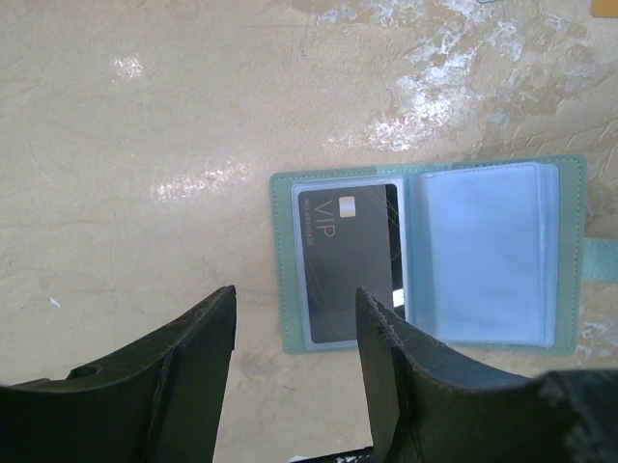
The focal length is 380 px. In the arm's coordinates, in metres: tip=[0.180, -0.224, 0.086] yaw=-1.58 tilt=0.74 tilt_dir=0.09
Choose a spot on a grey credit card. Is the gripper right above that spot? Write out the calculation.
Grey credit card: pixel (349, 226)
Where the gripper would land: (310, 263)
Error right in the picture ~ 0.022 m
Error up in the picture ~ 0.022 m
Picture right, in the arm's axes = (cos(yaw), sin(yaw)) = (cos(-1.58), sin(-1.58)) = (-0.009, -1.000)
Picture up, in the arm's axes = (-sin(yaw), cos(yaw)) = (1.000, -0.009)
Move = error right * picture right + error up * picture up = 0.022 * (-0.009, -1.000) + 0.022 * (1.000, -0.009) = (0.022, -0.022) m
Goal = tip + move = (0.180, -0.224) + (0.022, -0.022) = (0.202, -0.246) m
Distance to move = sqrt(0.022**2 + (-0.022)**2) = 0.031 m
Lined up (within 0.02 m)? 0.031 >= 0.02, so no
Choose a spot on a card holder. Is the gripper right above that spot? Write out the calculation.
Card holder: pixel (563, 241)
Where the gripper would land: (310, 263)
Error right in the picture ~ 0.142 m
Error up in the picture ~ 0.015 m
Picture right, in the arm's axes = (cos(yaw), sin(yaw)) = (cos(-1.58), sin(-1.58)) = (-0.009, -1.000)
Picture up, in the arm's axes = (-sin(yaw), cos(yaw)) = (1.000, -0.009)
Move = error right * picture right + error up * picture up = 0.142 * (-0.009, -1.000) + 0.015 * (1.000, -0.009) = (0.014, -0.142) m
Goal = tip + move = (0.180, -0.224) + (0.014, -0.142) = (0.194, -0.366) m
Distance to move = sqrt(0.014**2 + (-0.142)**2) = 0.143 m
Lined up (within 0.02 m)? 0.143 >= 0.02, so no
